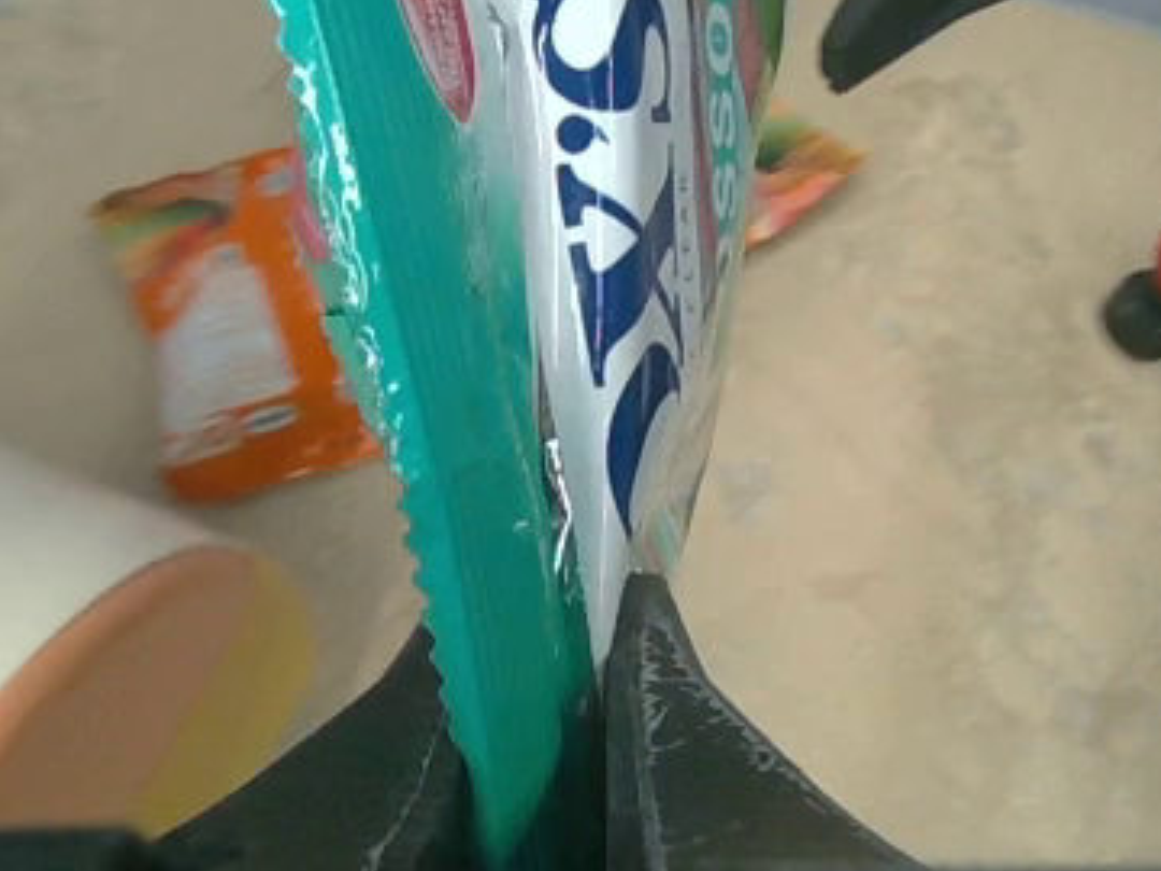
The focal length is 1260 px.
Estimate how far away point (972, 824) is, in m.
0.496
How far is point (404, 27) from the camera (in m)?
0.096
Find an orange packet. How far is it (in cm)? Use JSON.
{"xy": [217, 243], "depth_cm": 55.3}
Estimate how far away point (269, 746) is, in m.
0.389
